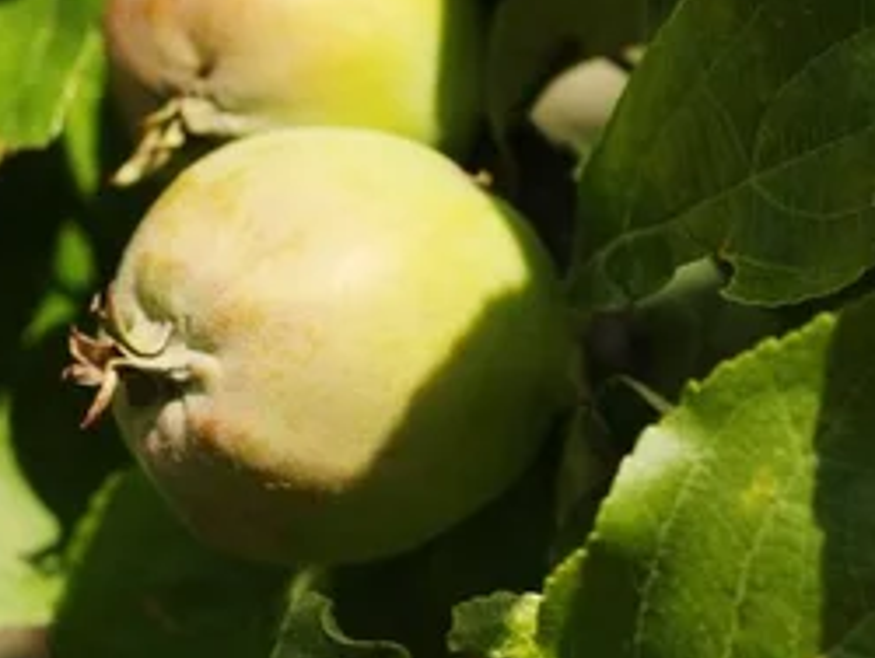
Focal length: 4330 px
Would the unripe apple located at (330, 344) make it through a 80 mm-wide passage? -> yes
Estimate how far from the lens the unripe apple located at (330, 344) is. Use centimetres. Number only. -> 41.9
